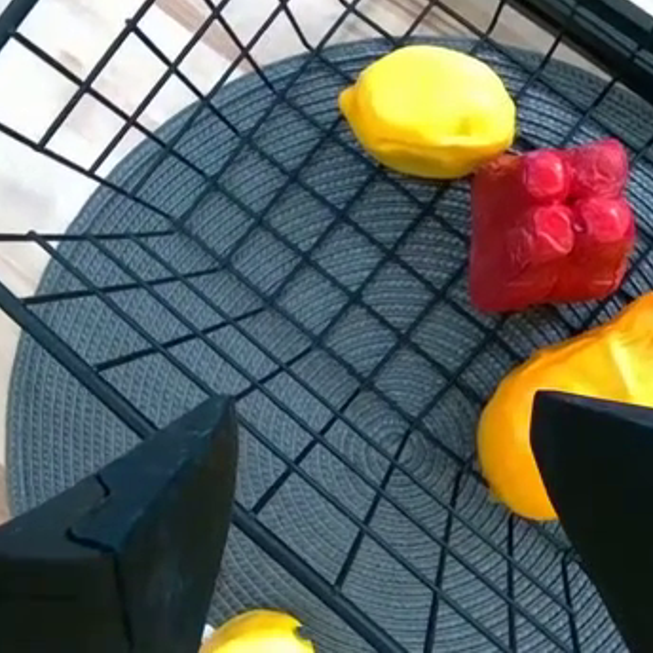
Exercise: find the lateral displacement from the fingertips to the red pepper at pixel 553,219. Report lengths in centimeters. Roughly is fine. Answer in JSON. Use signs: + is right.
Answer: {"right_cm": 6}
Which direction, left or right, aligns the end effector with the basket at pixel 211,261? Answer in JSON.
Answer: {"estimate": "left"}
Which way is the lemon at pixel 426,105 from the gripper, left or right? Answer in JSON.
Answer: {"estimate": "right"}
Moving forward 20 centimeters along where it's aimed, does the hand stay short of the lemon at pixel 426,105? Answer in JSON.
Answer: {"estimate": false}
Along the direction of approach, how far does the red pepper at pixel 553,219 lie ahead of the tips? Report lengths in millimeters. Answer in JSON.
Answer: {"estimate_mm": 105}
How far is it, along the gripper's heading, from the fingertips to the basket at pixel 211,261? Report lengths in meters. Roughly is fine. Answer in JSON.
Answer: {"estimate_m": 0.19}
